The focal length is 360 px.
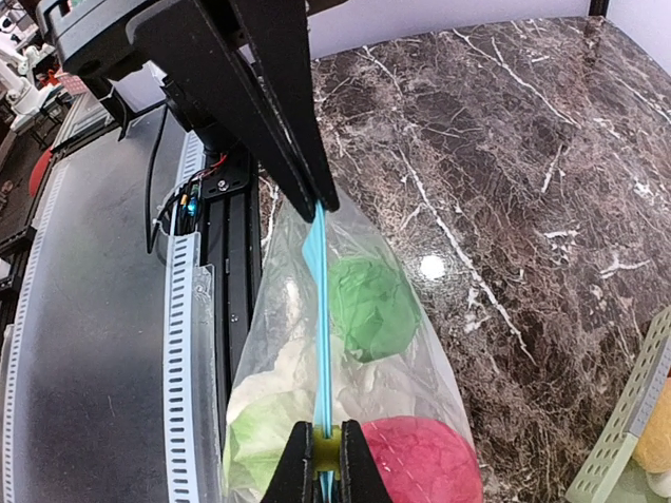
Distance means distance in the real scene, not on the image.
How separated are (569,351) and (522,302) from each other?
0.215 feet

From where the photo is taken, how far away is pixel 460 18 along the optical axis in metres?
0.52

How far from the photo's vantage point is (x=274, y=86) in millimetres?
85

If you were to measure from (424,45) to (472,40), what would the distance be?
3.23 inches

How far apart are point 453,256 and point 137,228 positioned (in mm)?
417

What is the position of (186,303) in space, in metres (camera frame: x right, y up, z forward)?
(-0.170, -0.059, 0.386)

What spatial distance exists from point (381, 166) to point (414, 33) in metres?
0.31

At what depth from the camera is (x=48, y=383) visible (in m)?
0.38

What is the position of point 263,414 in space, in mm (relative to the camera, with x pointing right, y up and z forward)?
(-29, -66, 135)

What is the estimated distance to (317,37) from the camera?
541mm

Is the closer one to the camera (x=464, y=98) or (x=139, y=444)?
(x=139, y=444)

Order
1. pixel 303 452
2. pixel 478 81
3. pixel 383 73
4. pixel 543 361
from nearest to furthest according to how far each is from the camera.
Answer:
1. pixel 303 452
2. pixel 543 361
3. pixel 478 81
4. pixel 383 73

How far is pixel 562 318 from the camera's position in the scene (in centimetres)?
28.6

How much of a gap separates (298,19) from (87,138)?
81.4 centimetres

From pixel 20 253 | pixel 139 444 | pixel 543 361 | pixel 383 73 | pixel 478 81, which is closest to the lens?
pixel 543 361

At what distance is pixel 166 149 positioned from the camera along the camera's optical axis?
535 mm

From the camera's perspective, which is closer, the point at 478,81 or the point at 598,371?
the point at 598,371

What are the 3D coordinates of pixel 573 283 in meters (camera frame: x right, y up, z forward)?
(0.231, -0.030, 0.298)

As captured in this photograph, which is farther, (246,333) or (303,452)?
(246,333)

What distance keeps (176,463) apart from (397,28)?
0.69 meters

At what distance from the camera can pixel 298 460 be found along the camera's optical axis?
7.2cm

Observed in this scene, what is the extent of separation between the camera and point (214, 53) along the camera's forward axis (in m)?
0.08

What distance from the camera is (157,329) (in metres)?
0.38
